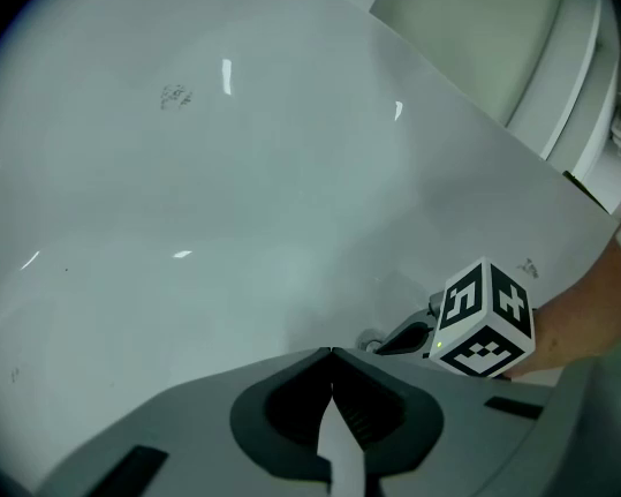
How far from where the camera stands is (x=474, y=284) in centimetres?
10.3

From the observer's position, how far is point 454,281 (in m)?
0.137

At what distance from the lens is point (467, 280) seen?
11.6 cm

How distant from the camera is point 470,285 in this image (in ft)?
0.349

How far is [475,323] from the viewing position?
77 mm

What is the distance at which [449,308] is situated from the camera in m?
0.118

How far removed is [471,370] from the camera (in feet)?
0.277
